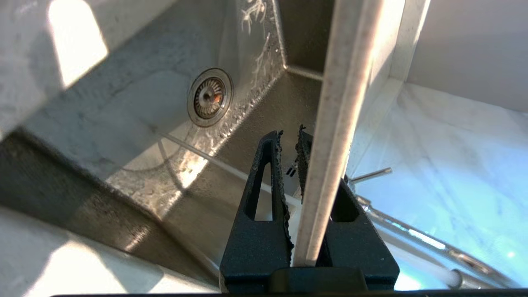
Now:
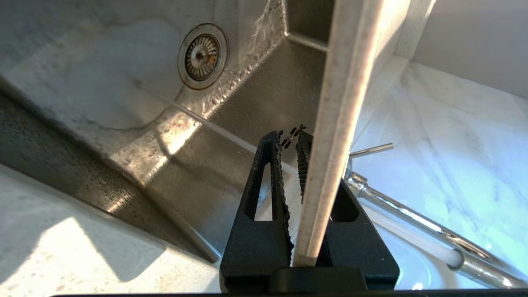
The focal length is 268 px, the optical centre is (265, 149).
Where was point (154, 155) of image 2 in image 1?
[169, 190]
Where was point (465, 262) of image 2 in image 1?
[463, 282]
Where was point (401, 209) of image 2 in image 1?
[407, 230]
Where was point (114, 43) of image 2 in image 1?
[132, 96]
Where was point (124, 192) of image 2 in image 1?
[141, 229]
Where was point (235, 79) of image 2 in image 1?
[240, 113]
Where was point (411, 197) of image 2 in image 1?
[416, 217]
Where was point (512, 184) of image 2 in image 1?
[514, 197]
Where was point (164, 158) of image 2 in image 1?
[178, 192]
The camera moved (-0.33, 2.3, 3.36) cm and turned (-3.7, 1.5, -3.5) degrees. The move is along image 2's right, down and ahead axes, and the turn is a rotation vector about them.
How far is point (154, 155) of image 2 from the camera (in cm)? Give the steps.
Match in image 1: (169, 190)
Lens distortion: small
Without the rotation = (169, 190) rotated by (3.7, -1.5, 3.5) degrees = (160, 167)
Disparity in y = 167 - 155 = 12 px
Pixels from centre = 167 - 149 = 18 px
Depth = (focal length · move down - pixels from centre · move ahead) / disparity = (268 · 2.3 - 18 · 3.36) / 12 = (616.4 - 60.48) / 12 = 555.92 / 12 = 46.3 cm
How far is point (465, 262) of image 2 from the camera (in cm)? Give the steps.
Match in image 1: (463, 282)
Lens distortion: small
Without the rotation = (463, 282) rotated by (3.7, -1.5, 3.5) degrees = (439, 270)
Disparity in x = 439 - 465 = -26 px
Pixels from centre = 439 - 265 = 174 px
Depth = (focal length · move right - pixels from centre · move ahead) / disparity = (268 · (-0.33) - 174 · 3.36) / (-26) = (-88.44 - 584.64) / (-26) = -673.08 / (-26) = 25.9 cm
